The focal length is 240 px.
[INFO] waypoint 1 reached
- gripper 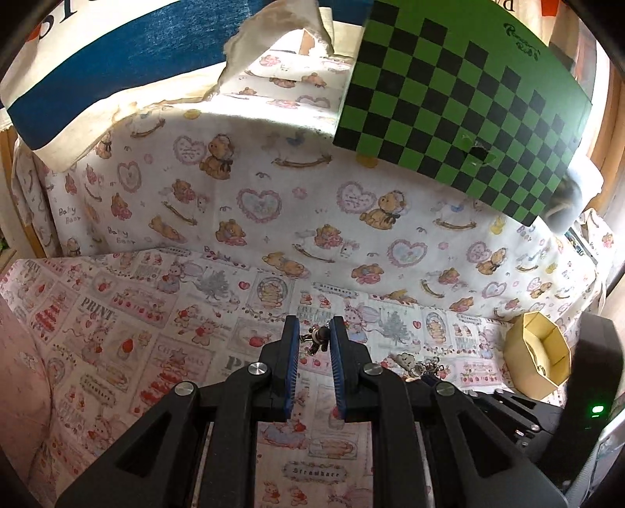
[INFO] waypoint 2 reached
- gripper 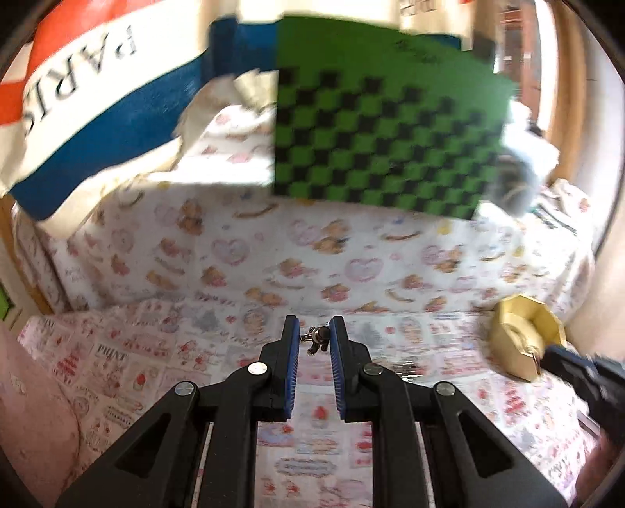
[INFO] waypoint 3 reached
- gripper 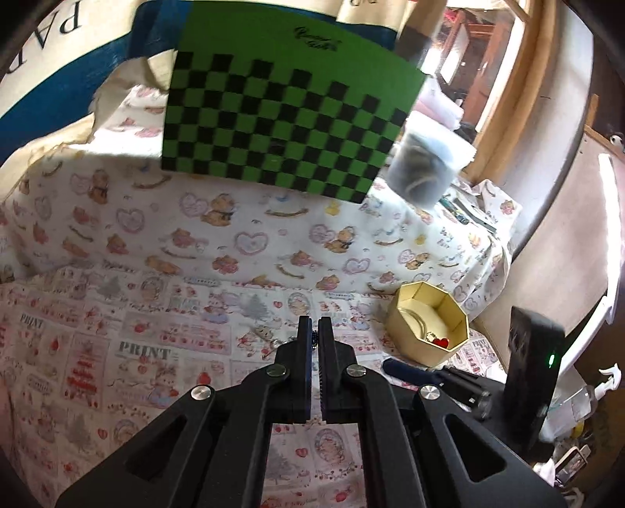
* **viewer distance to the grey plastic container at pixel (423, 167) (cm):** 23.8
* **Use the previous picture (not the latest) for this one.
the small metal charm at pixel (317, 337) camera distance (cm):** 11.7
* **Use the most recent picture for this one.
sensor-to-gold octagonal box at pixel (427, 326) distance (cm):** 31.6
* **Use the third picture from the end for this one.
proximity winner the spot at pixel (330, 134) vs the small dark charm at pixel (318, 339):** small dark charm at pixel (318, 339)
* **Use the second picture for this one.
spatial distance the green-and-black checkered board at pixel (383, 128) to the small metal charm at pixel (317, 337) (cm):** 13.1
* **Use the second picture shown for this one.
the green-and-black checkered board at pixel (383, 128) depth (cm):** 13.1
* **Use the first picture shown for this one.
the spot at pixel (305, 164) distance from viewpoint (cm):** 15.5
